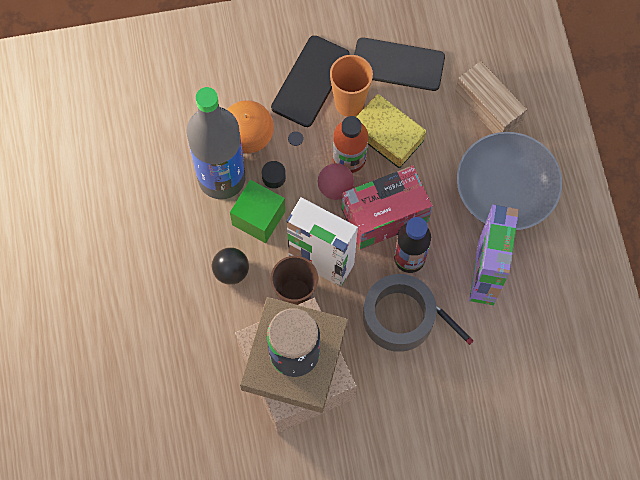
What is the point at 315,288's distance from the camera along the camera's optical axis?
6.254 feet

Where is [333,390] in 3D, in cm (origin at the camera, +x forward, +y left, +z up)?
(184.6, -1.9, -21.4)

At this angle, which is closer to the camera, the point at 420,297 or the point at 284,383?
the point at 284,383

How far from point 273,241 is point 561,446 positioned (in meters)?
0.533

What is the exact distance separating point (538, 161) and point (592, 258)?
0.173m

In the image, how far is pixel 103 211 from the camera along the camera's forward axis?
203.0 centimetres

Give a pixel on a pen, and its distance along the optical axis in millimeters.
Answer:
(454, 325), 1965 millimeters

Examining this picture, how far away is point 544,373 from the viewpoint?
76.86 inches

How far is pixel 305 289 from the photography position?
6.521 feet

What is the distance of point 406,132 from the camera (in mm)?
2030

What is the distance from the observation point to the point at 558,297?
6.527 ft

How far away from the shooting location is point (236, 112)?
6.571ft

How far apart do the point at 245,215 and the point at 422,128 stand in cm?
31.3

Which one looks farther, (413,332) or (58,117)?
(58,117)

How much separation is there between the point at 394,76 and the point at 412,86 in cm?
3.3

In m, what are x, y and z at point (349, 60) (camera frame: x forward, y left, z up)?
(2.005, -0.045, 0.277)

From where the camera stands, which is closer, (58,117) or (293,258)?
(293,258)

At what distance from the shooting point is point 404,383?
1.947m
